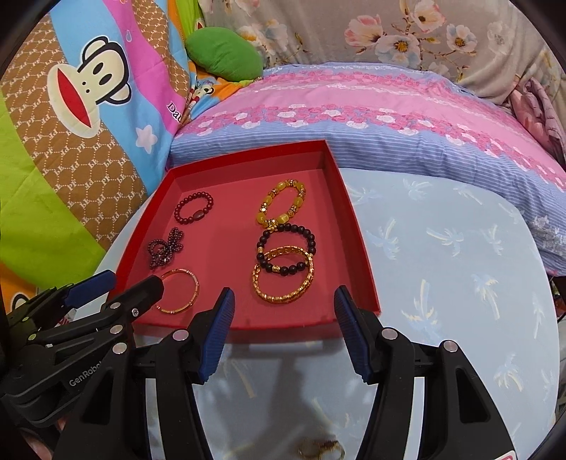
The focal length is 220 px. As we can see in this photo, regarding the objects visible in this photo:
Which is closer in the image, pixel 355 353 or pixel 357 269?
pixel 355 353

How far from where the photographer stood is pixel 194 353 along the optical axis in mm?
68

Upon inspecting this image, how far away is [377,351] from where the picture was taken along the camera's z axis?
67 millimetres

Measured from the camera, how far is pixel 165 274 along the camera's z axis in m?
0.23

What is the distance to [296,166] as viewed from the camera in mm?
306

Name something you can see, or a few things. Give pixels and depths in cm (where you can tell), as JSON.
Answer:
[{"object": "thick gold bangles", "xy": [283, 279]}, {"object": "blue cloth", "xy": [442, 265], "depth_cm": 18.1}]

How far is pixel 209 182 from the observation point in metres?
0.32

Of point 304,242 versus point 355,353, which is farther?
point 304,242

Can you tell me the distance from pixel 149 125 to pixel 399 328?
1.690 ft

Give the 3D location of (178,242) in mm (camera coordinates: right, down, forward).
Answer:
(-134, 6, 257)

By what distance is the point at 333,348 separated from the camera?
0.513 ft

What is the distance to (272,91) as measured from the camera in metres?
0.54

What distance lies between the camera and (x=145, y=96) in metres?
0.32

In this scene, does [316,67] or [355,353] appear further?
[316,67]

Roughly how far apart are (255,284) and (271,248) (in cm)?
4.6

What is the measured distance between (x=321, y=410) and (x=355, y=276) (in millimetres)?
116

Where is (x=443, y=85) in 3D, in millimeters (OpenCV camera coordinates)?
(638, -610, 537)

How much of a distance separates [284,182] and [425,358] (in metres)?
0.27
